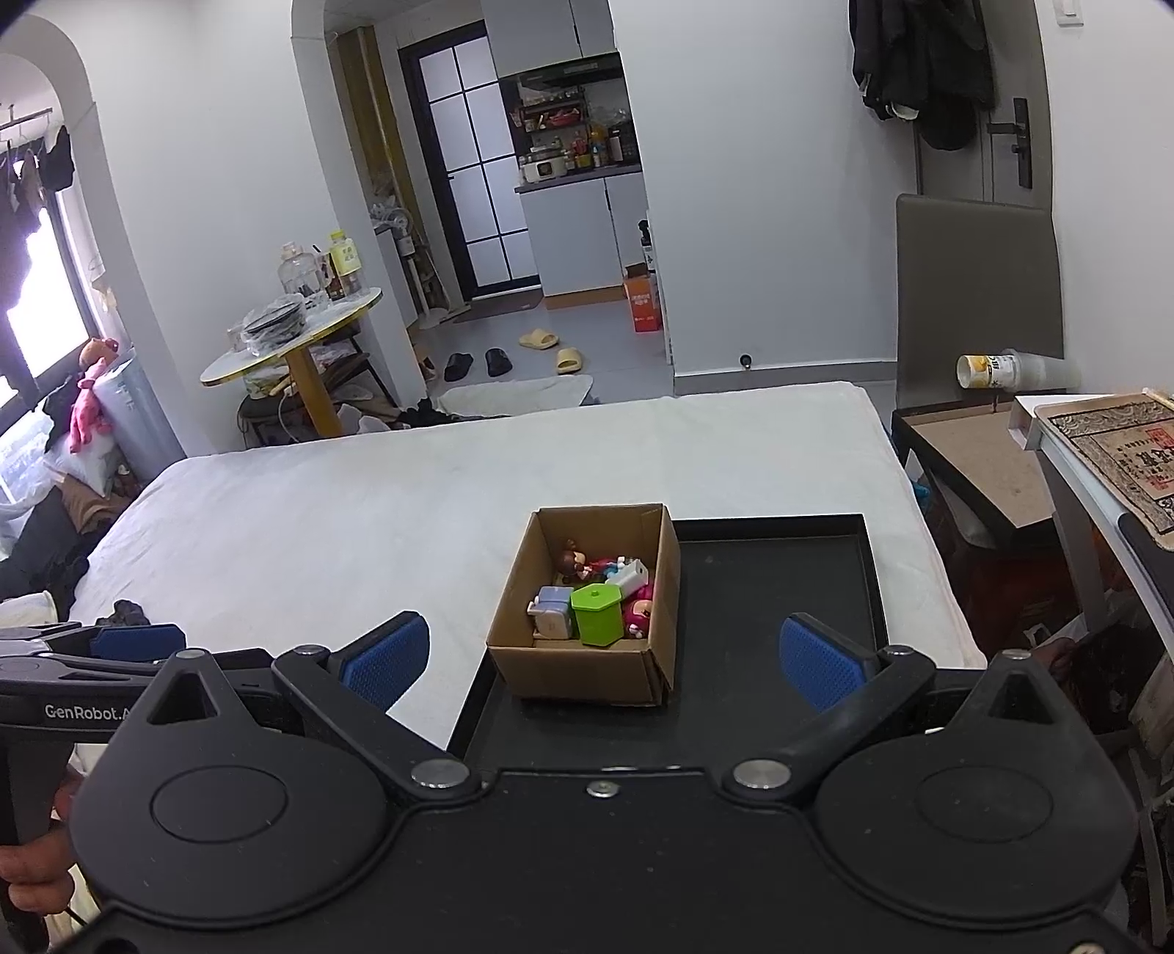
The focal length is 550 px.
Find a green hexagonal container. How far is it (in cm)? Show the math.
Pixel: (599, 613)
Edges: (576, 621), (621, 609)
Size in the image = √((621 − 576)² + (621 − 609)²) = 47 px
Physical size ≈ 4.6 cm
Distance = focal length × physical size / size in the image = 550 × 4.6 / 47 = 53.8 cm
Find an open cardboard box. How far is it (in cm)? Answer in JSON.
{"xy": [580, 672], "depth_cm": 45.0}
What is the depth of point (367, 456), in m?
1.026
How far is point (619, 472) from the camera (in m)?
0.809
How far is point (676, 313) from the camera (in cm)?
179.9
